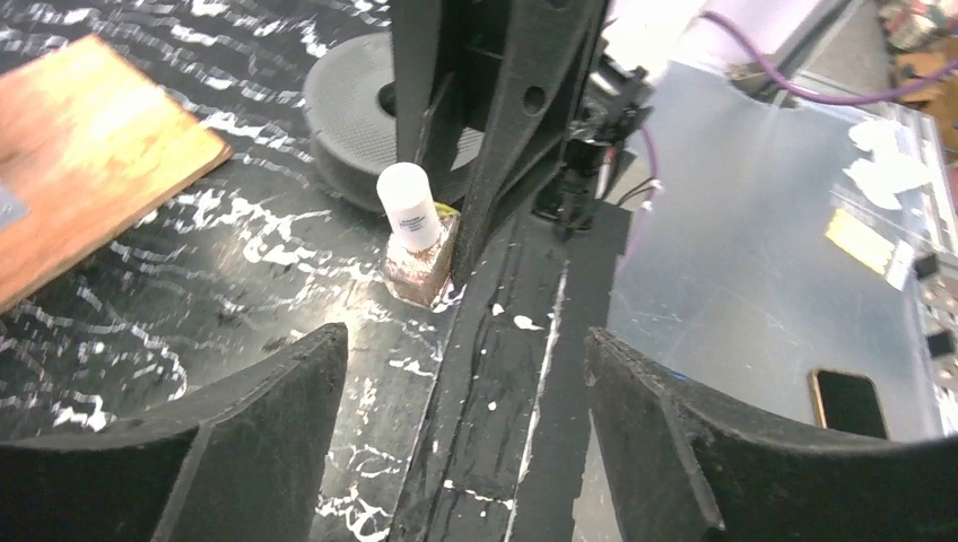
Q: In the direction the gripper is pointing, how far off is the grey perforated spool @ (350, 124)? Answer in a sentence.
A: Along where the gripper points, the separation between its tips and the grey perforated spool @ (350, 124) is 33.5 centimetres.
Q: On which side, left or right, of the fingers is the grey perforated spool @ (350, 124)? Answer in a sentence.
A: Compared with the jaws, the grey perforated spool @ (350, 124) is off to the left.
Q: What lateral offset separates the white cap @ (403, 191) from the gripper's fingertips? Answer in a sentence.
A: The side-to-side move that centers the gripper on the white cap @ (403, 191) is 1.7 centimetres left.
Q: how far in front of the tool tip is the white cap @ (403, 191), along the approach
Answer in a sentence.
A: Counting only the direction the gripper points, the white cap @ (403, 191) is ahead of the jaw tips by 2.9 centimetres.
